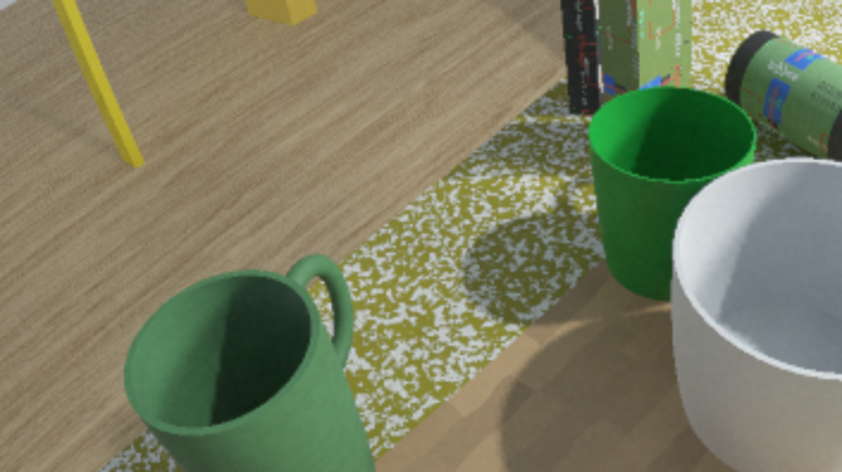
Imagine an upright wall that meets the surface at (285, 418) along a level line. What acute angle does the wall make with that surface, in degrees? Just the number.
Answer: 0
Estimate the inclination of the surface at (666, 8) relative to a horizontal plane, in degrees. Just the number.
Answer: 90
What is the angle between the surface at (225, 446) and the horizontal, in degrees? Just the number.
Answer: 90
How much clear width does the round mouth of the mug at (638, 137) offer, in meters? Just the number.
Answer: 0.080
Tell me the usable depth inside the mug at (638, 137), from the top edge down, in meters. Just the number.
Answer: 0.082
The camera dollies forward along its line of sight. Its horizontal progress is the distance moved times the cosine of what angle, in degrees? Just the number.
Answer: 40
